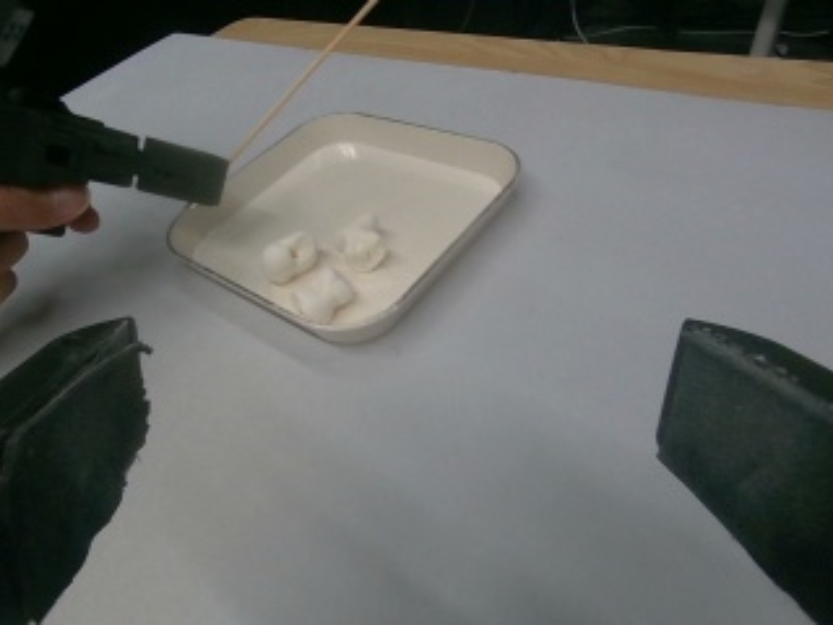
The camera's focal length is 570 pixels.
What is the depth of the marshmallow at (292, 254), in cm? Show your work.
Actual size ~ 2.8 cm
Edge pixels: (263, 270), (314, 244)
Size in pixels = sqrt((314 - 263)**2 + (270 - 244)**2) = 57 px
Distance from the camera = focal length * actual size / size in pixels = 570 * 2.8 / 57 = 28.0 cm
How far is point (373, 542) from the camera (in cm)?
18.7
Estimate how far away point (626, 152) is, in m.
0.305
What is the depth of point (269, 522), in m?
0.199
